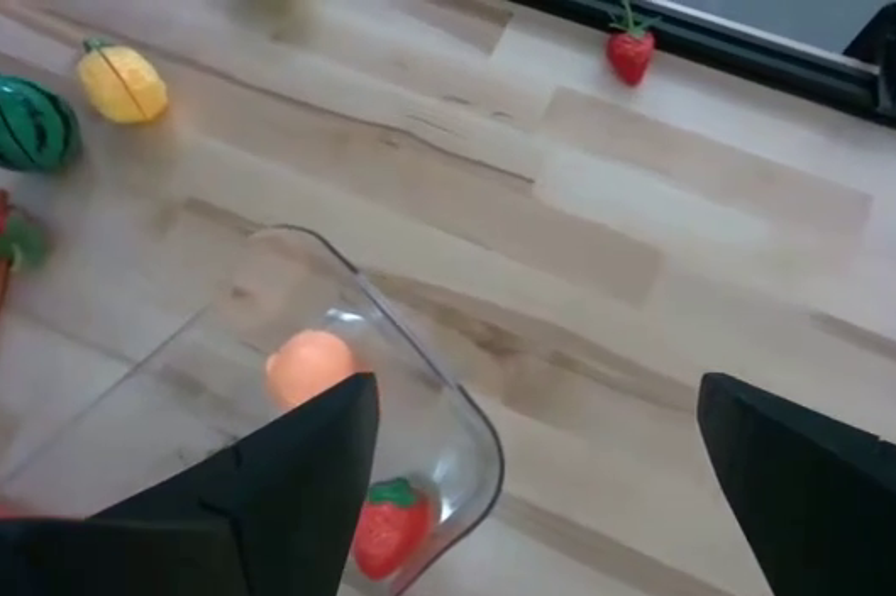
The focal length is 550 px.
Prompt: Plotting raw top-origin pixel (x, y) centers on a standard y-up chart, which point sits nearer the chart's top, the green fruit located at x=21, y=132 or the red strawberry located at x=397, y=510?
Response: the red strawberry

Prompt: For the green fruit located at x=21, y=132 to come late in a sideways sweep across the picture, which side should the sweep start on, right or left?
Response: right

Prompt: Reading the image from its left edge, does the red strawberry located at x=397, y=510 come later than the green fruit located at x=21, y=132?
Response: yes

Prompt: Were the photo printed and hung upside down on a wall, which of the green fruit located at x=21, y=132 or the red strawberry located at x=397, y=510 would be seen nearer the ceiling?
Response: the red strawberry

